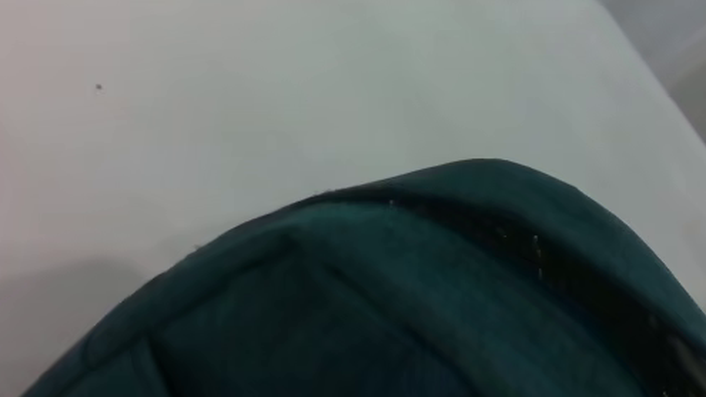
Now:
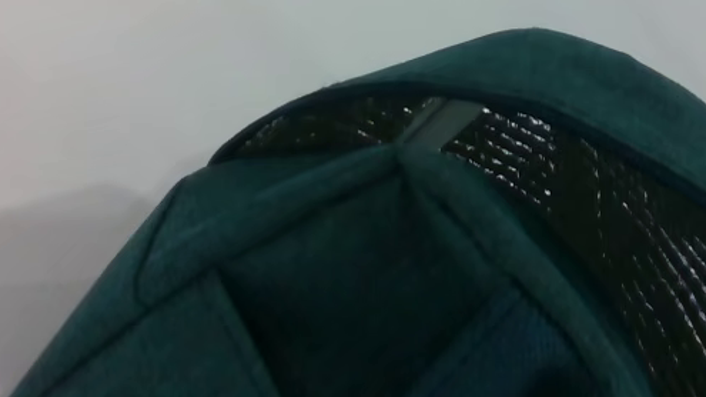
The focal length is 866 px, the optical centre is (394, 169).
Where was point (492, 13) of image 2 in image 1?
[456, 118]
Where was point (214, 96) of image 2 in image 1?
[183, 197]
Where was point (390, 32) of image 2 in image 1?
[356, 135]
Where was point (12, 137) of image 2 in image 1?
out of view
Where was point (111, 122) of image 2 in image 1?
[81, 223]
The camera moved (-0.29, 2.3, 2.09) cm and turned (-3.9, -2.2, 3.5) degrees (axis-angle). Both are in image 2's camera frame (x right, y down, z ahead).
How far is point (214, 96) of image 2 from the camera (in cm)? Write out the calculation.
In image 1: (183, 197)
Lens distortion: small
Without the rotation = (183, 197) rotated by (3.9, 2.2, -3.5) degrees = (218, 150)
Parallax in y = 150 - 96 = 54 px
Pixels from centre = 150 - 169 = -19 px
Depth = (focal length × move down - pixels from centre × move ahead) / parallax = (866 × 2.3 - (-19) × 2.09) / 54 = (1991.8 - (-39.71)) / 54 = 2031.51 / 54 = 37.6 cm
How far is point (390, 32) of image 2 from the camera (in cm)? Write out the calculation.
In image 1: (356, 135)
Lens distortion: small
Without the rotation = (356, 135) rotated by (3.9, 2.2, -3.5) degrees = (385, 77)
Parallax in y = 77 - 32 = 45 px
Pixels from centre = 77 - 169 = -92 px
Depth = (focal length × move down - pixels from centre × move ahead) / parallax = (866 × 2.3 - (-92) × 2.09) / 45 = (1991.8 - (-192.28)) / 45 = 2184.08 / 45 = 48.5 cm
